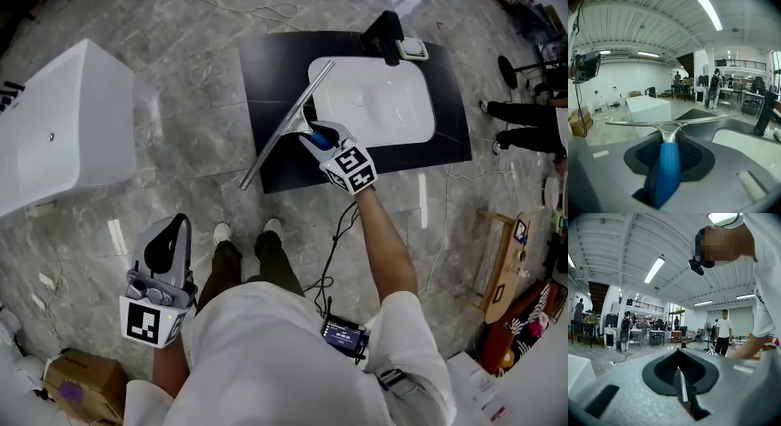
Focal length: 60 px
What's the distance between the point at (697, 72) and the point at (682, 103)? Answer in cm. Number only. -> 187
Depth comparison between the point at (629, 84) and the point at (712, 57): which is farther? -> point at (629, 84)
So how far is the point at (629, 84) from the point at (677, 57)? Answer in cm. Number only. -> 367
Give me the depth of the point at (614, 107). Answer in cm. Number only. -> 263
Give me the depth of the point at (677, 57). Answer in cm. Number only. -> 367
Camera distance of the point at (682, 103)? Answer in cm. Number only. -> 299
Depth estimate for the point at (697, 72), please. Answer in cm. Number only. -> 302
